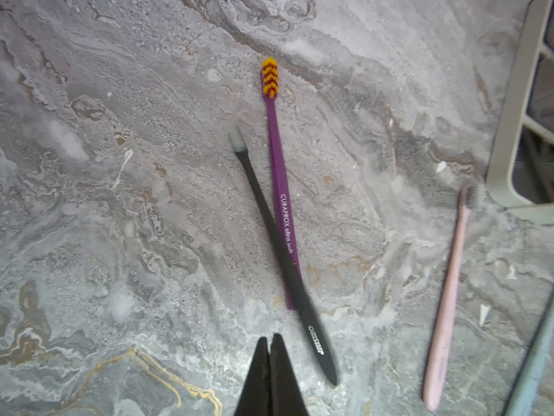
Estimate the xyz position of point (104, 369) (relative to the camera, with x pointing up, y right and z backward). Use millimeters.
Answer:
(-101, -115, -150)

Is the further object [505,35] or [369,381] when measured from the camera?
[505,35]

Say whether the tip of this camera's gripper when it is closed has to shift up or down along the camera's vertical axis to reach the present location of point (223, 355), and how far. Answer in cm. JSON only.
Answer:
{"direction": "down", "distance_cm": 4.8}

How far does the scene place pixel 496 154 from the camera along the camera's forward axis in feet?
0.75

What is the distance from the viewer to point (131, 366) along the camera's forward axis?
0.503 ft

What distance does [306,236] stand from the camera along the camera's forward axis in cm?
18.8

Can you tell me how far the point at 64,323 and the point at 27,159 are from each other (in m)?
0.11

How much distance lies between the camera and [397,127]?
0.710 ft

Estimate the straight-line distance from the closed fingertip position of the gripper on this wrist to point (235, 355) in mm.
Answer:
93

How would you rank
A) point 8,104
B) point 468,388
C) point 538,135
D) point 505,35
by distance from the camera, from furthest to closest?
1. point 505,35
2. point 538,135
3. point 468,388
4. point 8,104

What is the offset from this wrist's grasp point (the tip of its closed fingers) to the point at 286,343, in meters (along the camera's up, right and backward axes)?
(-0.044, 0.010, -0.082)

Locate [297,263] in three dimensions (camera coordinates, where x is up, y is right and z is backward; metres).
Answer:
(-0.040, 0.015, -0.180)

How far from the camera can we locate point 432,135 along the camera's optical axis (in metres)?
0.22

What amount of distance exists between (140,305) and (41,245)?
74 mm

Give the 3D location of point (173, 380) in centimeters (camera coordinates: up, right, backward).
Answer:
(-11.2, -7.2, -15.8)

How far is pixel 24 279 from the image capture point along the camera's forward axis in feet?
0.48

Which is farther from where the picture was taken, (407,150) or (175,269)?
(407,150)

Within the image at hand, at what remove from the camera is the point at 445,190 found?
0.22 meters

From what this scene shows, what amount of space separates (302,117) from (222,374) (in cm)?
19.6

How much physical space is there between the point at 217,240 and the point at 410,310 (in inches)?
6.76

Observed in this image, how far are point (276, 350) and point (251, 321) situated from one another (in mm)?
99

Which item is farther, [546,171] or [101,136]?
[546,171]

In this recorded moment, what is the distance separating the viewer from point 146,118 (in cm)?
17.1

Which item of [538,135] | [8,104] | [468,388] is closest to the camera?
[8,104]

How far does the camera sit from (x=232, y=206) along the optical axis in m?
0.18

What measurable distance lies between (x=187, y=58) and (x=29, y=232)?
0.521 ft

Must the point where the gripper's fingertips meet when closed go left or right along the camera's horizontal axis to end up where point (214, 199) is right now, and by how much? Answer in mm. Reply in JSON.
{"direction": "left", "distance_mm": 45}
